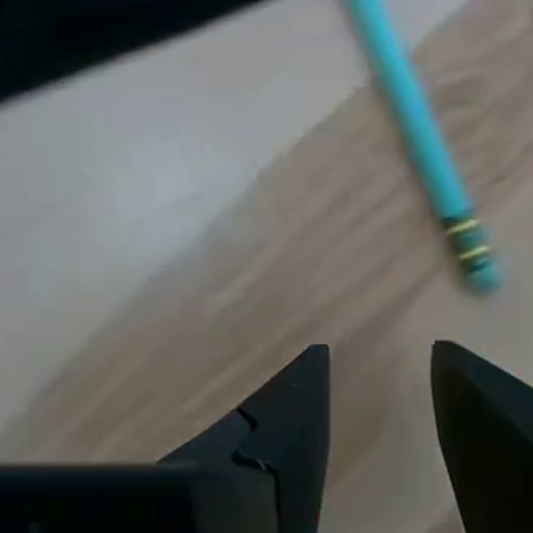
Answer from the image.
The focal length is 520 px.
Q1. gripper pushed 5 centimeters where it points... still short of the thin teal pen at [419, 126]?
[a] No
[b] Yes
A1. a

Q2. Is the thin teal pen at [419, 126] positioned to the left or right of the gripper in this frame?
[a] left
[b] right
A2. b

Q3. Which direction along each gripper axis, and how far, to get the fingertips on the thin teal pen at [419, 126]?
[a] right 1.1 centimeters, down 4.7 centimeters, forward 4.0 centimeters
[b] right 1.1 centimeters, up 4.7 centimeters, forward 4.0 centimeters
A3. b

